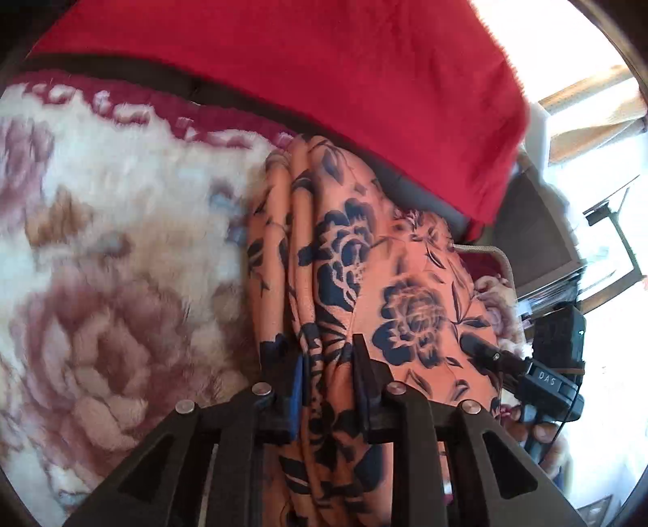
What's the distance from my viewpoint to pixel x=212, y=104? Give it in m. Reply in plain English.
From where the picture was taken, pixel x=212, y=104 is about 0.228 m away.
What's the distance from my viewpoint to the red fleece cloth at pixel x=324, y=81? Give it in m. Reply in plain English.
From where the picture was taken, the red fleece cloth at pixel x=324, y=81 is about 0.251 m away.
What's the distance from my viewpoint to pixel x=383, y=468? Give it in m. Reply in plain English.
From where the picture was taken, pixel x=383, y=468 is about 0.077 m away.
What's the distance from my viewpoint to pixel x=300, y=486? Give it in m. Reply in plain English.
From where the picture was taken, pixel x=300, y=486 is about 0.079 m away.
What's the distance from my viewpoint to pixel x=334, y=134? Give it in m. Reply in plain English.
From where the picture was taken, pixel x=334, y=134 is about 0.300 m away.
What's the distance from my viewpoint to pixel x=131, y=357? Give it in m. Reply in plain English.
From where the picture was taken, pixel x=131, y=357 is about 0.094 m away.
